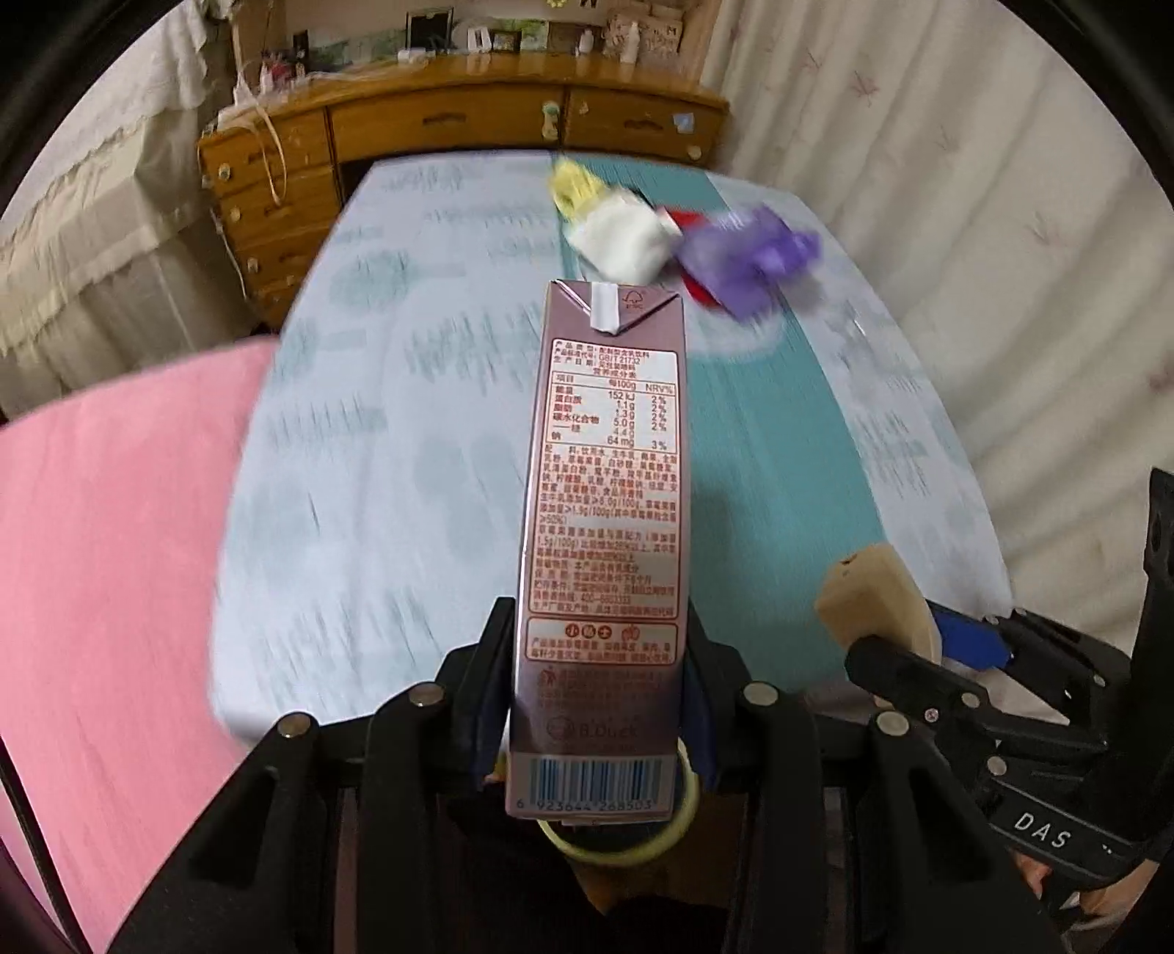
What's the distance to the tall mauve paper drink carton at column 606, row 529 from the camera position?
[A] 0.090 meters [B] 0.165 meters
A
the tall mauve paper drink carton at column 606, row 529, width
[A] 0.034 meters [B] 0.066 meters
A
Looking at this photo, what's the depth of the yellow scrap at column 577, row 188?
[A] 1.204 meters [B] 0.370 meters [C] 0.548 meters [D] 0.813 meters
B
